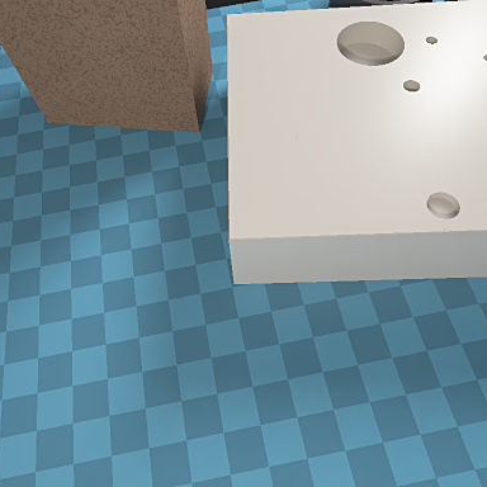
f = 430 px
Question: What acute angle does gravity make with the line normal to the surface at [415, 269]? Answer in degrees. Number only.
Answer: 90

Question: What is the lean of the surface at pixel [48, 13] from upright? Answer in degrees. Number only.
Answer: 0

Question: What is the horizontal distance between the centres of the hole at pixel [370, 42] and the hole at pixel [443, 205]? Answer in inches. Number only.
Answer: 5

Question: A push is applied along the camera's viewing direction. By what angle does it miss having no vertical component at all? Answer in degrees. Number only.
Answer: 63

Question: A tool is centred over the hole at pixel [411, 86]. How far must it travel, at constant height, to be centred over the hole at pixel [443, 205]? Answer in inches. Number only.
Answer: 3

